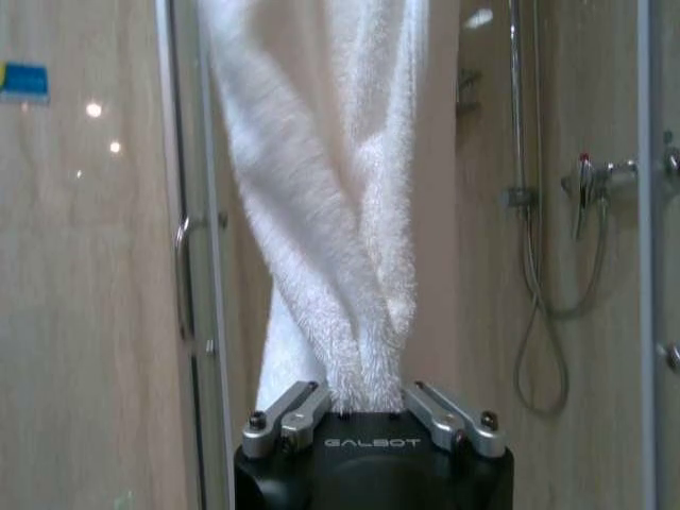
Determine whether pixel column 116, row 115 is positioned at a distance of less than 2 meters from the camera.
Yes
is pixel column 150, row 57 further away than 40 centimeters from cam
Yes
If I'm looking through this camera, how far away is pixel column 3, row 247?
76 centimeters, roughly.
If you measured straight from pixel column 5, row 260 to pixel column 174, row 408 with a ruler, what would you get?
I get 44 centimeters.
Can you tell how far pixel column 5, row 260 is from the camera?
It's 76 centimeters away.
